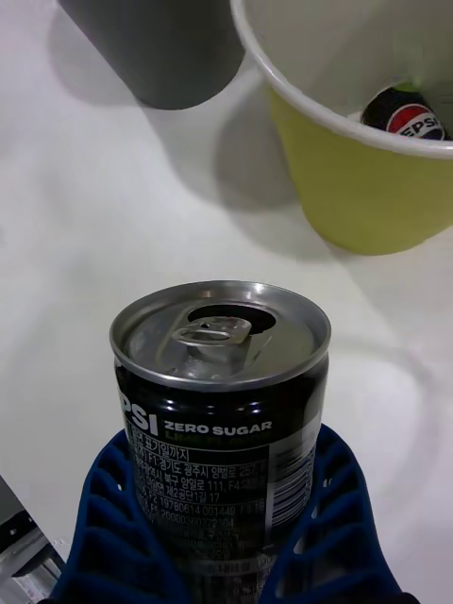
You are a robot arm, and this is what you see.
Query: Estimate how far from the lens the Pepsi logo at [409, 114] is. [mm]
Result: 313 mm
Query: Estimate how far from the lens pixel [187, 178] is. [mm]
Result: 409 mm
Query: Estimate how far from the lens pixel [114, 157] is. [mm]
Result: 434 mm
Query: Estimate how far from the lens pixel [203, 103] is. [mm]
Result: 417 mm
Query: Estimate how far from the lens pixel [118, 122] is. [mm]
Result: 440 mm
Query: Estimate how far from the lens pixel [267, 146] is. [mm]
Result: 394 mm
